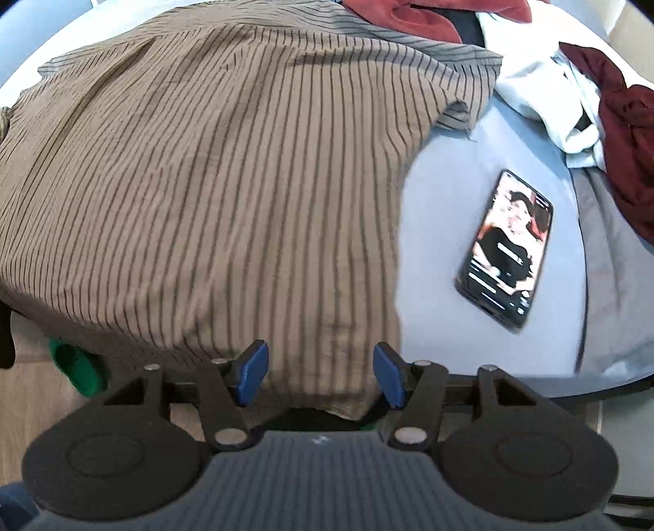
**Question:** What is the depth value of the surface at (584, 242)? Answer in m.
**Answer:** roughly 0.258 meters

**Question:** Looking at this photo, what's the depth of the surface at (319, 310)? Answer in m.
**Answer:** roughly 0.215 meters

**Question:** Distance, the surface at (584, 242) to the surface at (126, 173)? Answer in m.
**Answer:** roughly 0.501 meters

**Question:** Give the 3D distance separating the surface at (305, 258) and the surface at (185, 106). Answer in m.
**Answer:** roughly 0.231 meters

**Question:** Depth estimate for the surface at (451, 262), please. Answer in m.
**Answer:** roughly 0.247 meters

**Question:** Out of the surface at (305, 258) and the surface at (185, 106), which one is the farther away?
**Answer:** the surface at (185, 106)

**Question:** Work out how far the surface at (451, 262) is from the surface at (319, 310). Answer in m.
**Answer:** roughly 0.122 meters

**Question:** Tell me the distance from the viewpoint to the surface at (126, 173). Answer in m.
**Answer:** roughly 0.248 meters

